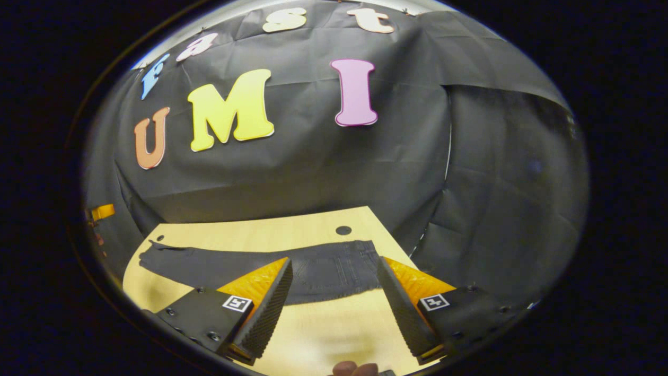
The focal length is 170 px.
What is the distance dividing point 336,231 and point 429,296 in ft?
1.576

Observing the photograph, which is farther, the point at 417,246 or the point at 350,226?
the point at 417,246

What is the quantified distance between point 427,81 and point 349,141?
1.665 feet

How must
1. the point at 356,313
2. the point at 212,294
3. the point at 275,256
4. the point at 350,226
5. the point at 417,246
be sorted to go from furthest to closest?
1. the point at 417,246
2. the point at 350,226
3. the point at 275,256
4. the point at 356,313
5. the point at 212,294

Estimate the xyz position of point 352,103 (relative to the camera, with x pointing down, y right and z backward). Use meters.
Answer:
(-0.346, 0.065, -0.539)

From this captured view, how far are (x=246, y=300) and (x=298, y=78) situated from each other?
0.656 m

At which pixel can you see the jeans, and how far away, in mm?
[323,269], 357 mm

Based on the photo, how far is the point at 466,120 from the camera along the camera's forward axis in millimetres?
501

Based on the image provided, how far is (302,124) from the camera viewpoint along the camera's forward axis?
0.534 metres

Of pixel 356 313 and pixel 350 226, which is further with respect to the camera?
pixel 350 226

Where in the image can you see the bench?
[333,330]

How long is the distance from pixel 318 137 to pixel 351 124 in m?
0.130

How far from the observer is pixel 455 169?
2.061 feet

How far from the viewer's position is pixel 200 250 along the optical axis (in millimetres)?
408

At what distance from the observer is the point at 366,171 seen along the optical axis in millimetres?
643

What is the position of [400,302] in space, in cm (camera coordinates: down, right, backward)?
(7.8, 4.0, -7.5)

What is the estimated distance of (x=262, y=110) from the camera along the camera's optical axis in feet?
1.597

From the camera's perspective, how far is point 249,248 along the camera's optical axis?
1.504ft

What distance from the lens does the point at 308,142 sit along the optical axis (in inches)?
21.97
